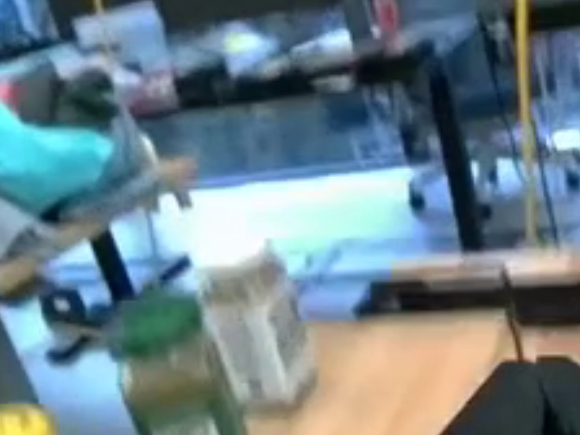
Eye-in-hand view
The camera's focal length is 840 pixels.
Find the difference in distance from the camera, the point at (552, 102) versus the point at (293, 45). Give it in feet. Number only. 2.8
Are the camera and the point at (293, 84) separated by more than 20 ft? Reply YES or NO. NO.
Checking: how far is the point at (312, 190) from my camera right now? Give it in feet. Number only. 13.2
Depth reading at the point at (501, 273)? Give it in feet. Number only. 3.0
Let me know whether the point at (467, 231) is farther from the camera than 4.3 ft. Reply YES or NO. YES.
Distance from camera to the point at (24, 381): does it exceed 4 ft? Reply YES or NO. YES.
